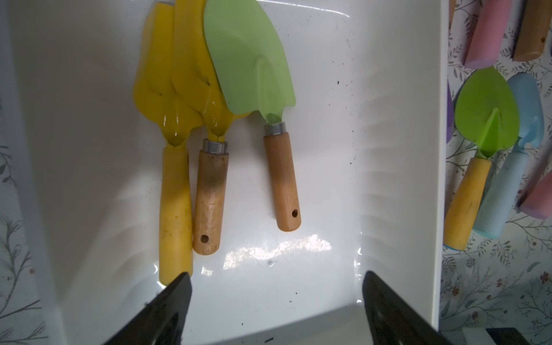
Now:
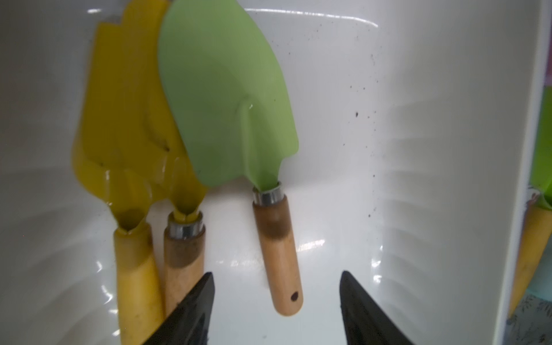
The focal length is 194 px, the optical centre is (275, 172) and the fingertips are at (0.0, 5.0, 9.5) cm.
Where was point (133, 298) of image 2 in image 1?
[174, 201]
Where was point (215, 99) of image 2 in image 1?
[240, 54]
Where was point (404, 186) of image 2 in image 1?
[374, 136]
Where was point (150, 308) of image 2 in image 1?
[185, 213]
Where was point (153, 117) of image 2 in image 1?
[199, 61]
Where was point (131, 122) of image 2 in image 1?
[183, 64]
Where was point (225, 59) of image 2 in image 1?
[246, 30]
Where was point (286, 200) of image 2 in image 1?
[288, 134]
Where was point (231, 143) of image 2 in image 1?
[249, 86]
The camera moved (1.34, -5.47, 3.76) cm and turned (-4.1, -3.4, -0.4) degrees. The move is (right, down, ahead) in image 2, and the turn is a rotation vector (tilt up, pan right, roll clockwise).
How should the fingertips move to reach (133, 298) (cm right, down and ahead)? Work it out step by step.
Match in image 1: (174, 201)
Lens distortion: small
Corrected for the turn = (174, 201) rotated by (4.1, 3.4, 0.4) degrees = (189, 186)
Parallax in y = 186 - 298 = -112 px
Pixels from centre = 186 - 172 = 14 px
Depth = (focal length * move down - pixels from centre * move ahead) / parallax = (194 * (-5.47) - 14 * 3.76) / (-112) = (-1061.18 - 52.64) / (-112) = -1113.82 / (-112) = 9.9 cm
Right of the camera: about -7.3 cm
Down from the camera: about 6.1 cm
Offset = (right, down, depth) - fingertips = (-7.3, 6.1, 9.9) - (0.0, 5.0, 9.5) = (-7.3, 1.1, 0.4) cm
Between the fingers? no
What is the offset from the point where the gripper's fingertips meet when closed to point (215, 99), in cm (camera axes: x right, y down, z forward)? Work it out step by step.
Match in image 1: (240, 54)
Lens distortion: small, but non-square pixels can throw off triangulation
Depth: about 9.7 cm
Right of the camera: about -3.0 cm
Down from the camera: about -3.4 cm
Offset = (right, down, depth) - fingertips = (-3.0, -3.4, 9.7) - (0.0, 5.0, 9.5) = (-3.0, -8.4, 0.2) cm
Between the fingers? no
